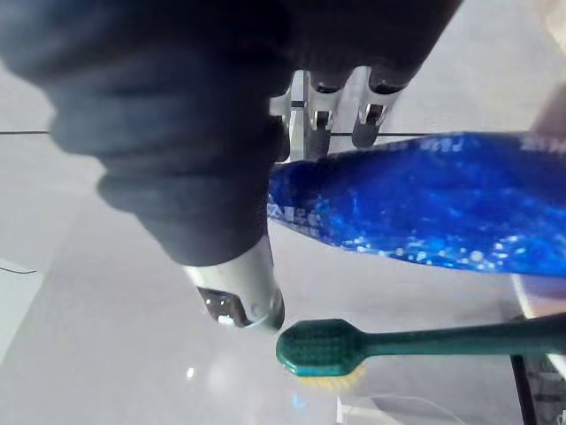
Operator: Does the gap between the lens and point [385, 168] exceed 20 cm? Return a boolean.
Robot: False
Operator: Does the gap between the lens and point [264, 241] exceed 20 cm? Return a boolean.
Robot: False
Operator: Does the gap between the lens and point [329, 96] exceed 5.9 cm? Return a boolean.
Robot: True
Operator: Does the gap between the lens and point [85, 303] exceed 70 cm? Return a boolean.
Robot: True
